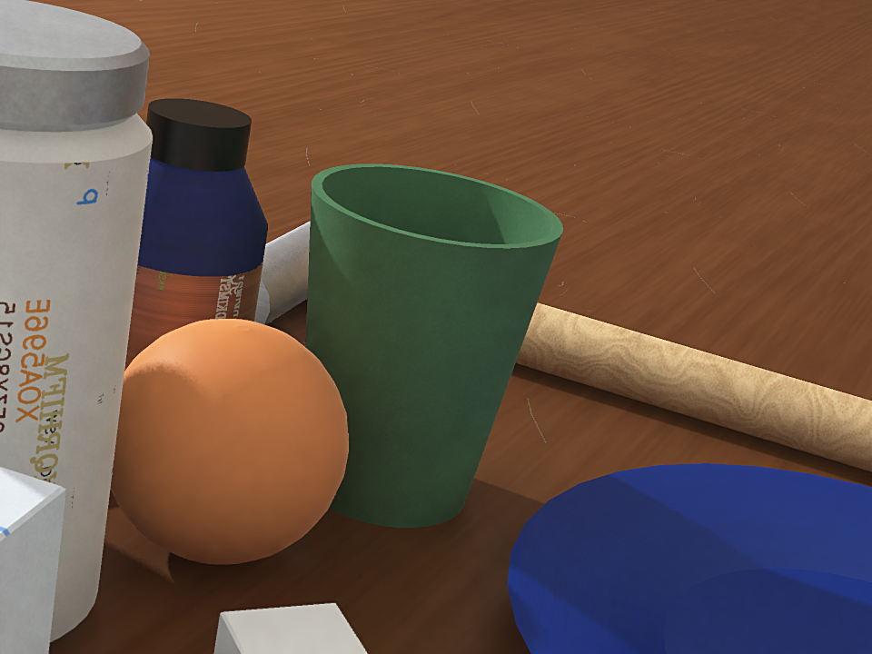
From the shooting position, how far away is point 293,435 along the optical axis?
0.37 m

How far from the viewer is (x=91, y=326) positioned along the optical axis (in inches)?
12.35

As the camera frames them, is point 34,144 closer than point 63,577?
Yes

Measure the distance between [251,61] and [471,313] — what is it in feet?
2.10

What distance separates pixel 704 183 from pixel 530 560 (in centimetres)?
55.9

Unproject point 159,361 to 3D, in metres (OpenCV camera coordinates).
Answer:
(-0.070, 0.009, 0.373)

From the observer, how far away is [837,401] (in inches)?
20.89

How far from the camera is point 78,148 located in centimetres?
29.6

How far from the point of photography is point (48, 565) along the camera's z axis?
0.28 m

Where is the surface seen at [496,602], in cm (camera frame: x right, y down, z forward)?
(1.7, 7.6, 40.5)

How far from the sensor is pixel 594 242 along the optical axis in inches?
29.54

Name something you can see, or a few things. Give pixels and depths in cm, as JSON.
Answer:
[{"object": "cup", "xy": [420, 325], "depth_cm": 40.2}]

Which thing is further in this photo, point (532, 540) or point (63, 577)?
point (532, 540)

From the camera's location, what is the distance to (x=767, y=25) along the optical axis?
172.1 centimetres

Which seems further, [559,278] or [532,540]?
[559,278]

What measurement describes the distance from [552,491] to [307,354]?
0.402ft

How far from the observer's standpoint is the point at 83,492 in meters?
0.33

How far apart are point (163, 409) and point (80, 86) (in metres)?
0.10
